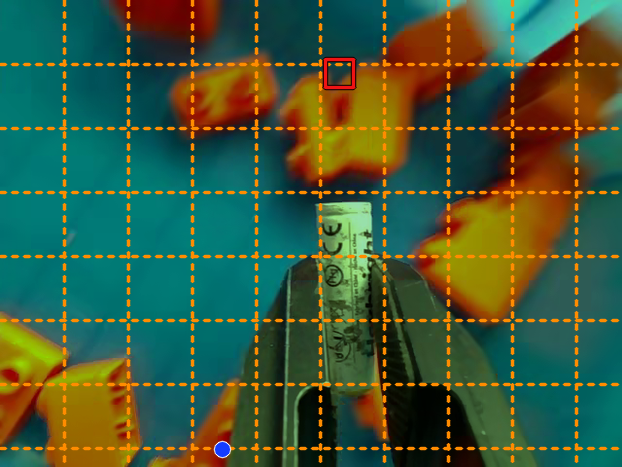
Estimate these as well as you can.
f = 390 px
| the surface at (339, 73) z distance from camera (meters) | 0.146 |
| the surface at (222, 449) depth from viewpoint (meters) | 0.128 |
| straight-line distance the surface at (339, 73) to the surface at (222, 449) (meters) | 0.141 |
